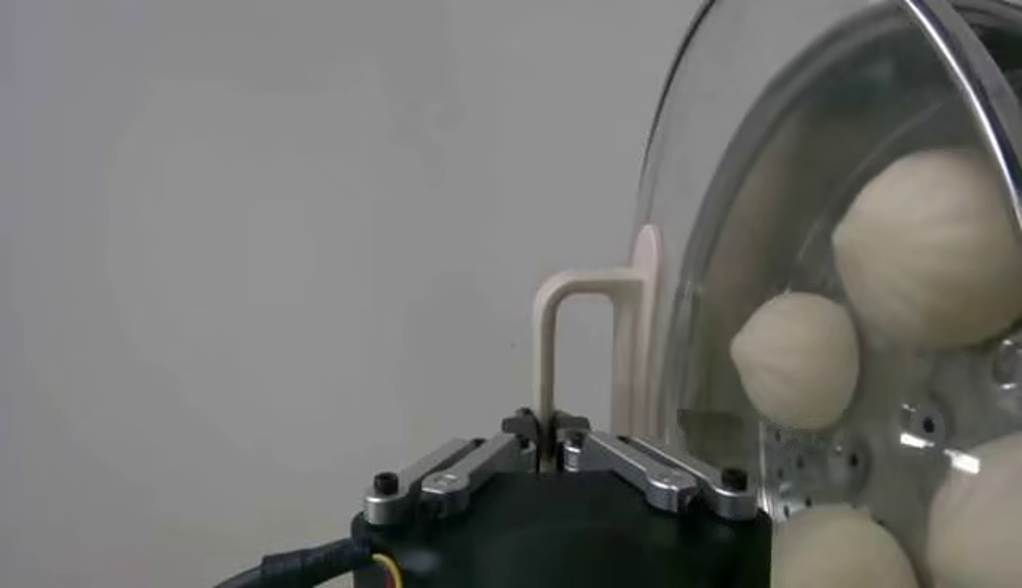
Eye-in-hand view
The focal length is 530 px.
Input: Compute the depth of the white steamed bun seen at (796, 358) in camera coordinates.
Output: Approximately 27.4 centimeters.
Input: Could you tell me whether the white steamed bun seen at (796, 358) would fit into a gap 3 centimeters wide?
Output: nope
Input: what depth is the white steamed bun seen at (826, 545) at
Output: 23.0 centimeters.
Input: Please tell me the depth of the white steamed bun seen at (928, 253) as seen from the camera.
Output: 19.4 centimeters.
